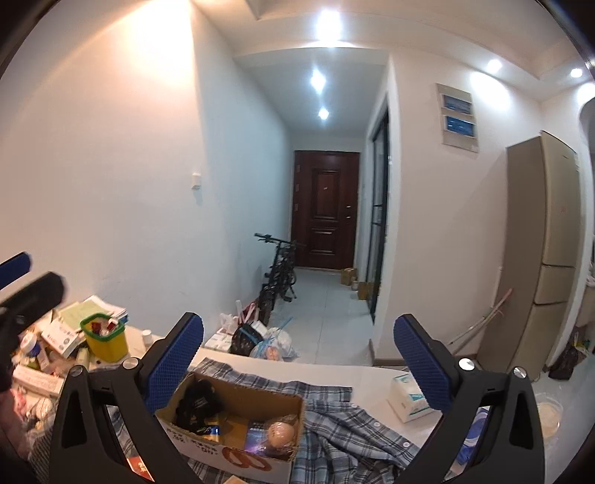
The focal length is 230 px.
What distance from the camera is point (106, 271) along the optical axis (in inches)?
27.12

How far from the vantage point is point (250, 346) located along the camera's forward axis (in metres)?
1.419

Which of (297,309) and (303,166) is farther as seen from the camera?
(303,166)

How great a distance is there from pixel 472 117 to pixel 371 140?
182.3cm

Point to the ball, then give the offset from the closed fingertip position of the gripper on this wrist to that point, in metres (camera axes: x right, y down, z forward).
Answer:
(282, 434), offset (-0.022, 0.225, 0.115)

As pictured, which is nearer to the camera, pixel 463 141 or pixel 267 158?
pixel 463 141

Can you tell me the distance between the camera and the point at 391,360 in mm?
1484

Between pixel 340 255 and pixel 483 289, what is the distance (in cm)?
289.3

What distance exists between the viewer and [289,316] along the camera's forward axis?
92.69 inches

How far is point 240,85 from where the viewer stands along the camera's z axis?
1599 mm

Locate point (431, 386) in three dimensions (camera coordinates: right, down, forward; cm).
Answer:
(5.3, 5.4, 6.7)

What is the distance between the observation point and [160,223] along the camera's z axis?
3.325 ft

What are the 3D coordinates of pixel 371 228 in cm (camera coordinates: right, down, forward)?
(99.8, -26.5, 292.6)

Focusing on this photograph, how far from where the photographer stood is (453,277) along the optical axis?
1305mm

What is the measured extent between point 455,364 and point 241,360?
0.565 metres

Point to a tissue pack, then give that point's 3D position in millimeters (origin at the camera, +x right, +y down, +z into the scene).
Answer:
(409, 397), at (210, 275, 321)

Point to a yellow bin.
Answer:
(106,341)

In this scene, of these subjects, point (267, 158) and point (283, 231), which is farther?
point (283, 231)

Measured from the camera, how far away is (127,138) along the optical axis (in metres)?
0.697

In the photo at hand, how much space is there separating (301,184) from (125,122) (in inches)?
138.63
